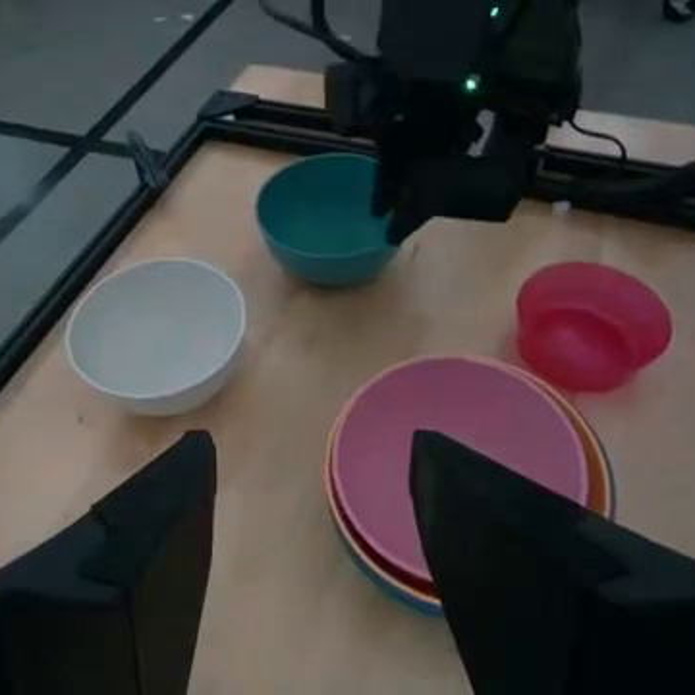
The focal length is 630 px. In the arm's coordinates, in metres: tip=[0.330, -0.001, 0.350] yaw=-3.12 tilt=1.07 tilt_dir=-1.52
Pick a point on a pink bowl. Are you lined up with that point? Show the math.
Pink bowl: pixel (462, 402)
Spot straight below the gripper: below the image
Gap right in the image ≈ 0.102 m
Gap up in the image ≈ 0.176 m
Image right, in the arm's axes = (cos(yaw), sin(yaw)) = (cos(-3.12), sin(-3.12)) = (-1.000, -0.022)
Image up, in the arm's axes = (-sin(yaw), cos(yaw)) = (0.022, -1.000)
Move = gap right · image right + gap up · image up = 0.102 · (-1.000, -0.022) + 0.176 · (0.022, -1.000) = (-0.098, -0.178) m
New position = tip + move = (0.330, -0.001) + (-0.098, -0.178) = (0.232, -0.179) m
Distance to move = √((-0.098)² + (-0.178)²) = 0.203 m
Lined up (within 0.02 m)? 0.203 ≥ 0.02, so no
